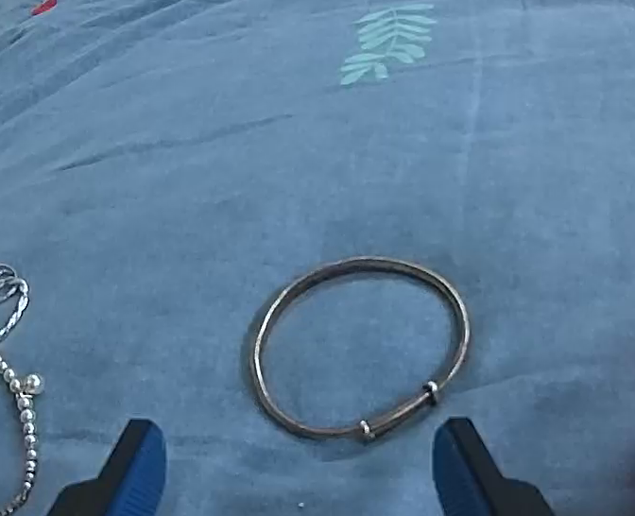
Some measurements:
In camera coordinates, the spot at pixel [236, 32] has a depth of 38.0 cm.
The depth of the spot at pixel [325, 239] is 21.8 cm.
From the lens, the spot at pixel [337, 31] is about 34.4 cm away.
Measured in 3D, the distance from the spot at pixel [236, 32] to the spot at pixel [337, 31] is 7.9 cm.
Between the spot at pixel [517, 287] and the spot at pixel [213, 223], the one lying at greater depth is the spot at pixel [213, 223].
From the lens, the spot at pixel [25, 282] is about 24.7 cm away.
The depth of the spot at pixel [297, 26] is 36.2 cm.
